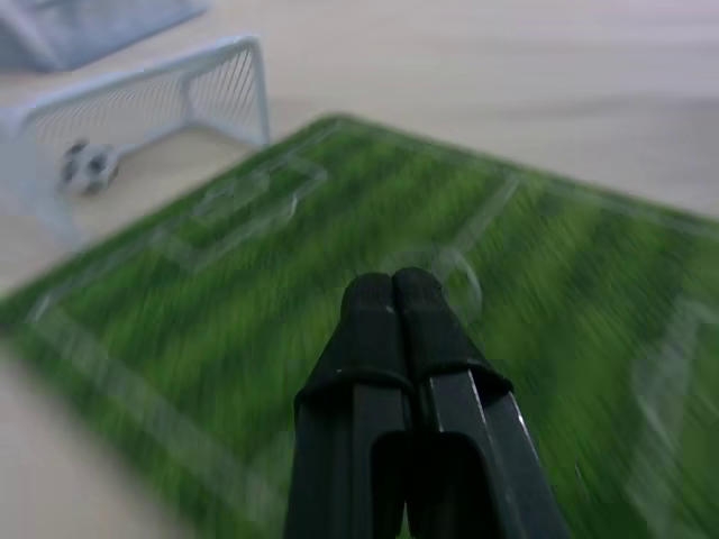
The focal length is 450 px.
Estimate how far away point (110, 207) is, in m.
0.21
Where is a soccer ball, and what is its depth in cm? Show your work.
Position in the image: (88, 173)
Edges: (62, 166), (118, 170)
Span in pixels = sqrt((118 - 62)**2 + (170 - 166)**2) = 56 px
Physical span ~ 3.1 cm
Distance from the camera = focal length * physical span / span in pixels = 450 * 3.1 / 56 = 24.9 cm
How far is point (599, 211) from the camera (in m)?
0.19
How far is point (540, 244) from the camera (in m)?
0.17
